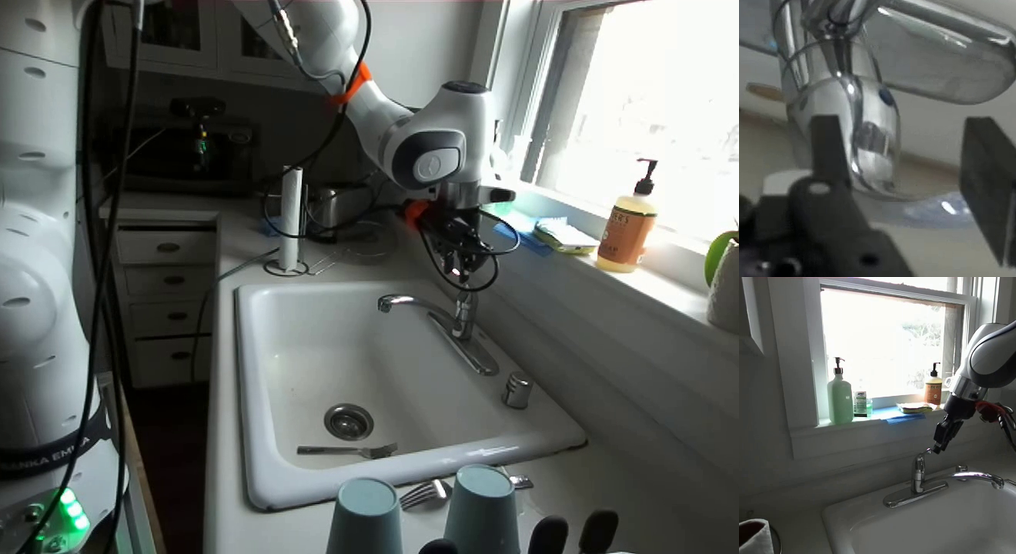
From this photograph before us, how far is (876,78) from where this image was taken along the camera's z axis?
286mm

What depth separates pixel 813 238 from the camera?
10.8 cm

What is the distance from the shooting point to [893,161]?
27.4cm

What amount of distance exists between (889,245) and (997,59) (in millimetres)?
315

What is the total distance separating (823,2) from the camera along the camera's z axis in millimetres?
269

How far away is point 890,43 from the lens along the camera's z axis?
14.37 inches

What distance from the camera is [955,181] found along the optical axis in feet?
1.58

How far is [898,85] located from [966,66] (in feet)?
0.14

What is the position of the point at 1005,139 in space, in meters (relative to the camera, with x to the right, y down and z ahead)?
(0.029, 0.000, 0.157)

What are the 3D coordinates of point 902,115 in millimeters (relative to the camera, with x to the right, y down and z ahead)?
(15, -15, 423)

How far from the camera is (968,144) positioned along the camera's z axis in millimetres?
168

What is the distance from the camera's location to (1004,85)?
0.42 metres

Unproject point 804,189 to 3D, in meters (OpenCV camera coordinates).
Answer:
(-0.014, 0.010, 0.128)

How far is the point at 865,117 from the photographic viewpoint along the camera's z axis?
0.884ft
